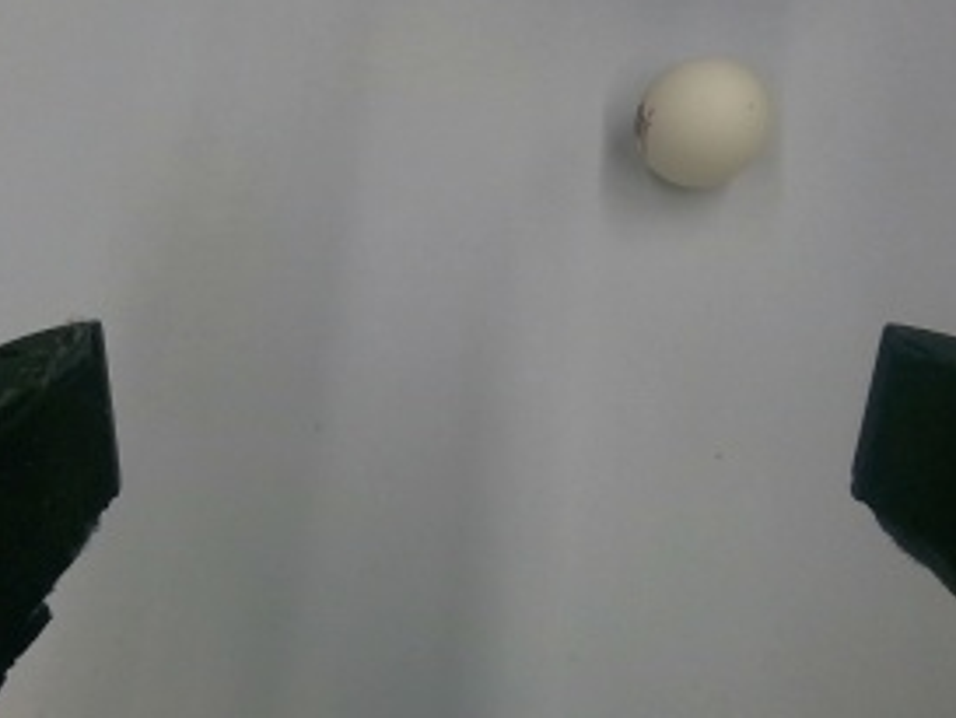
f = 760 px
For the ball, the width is 40 mm.
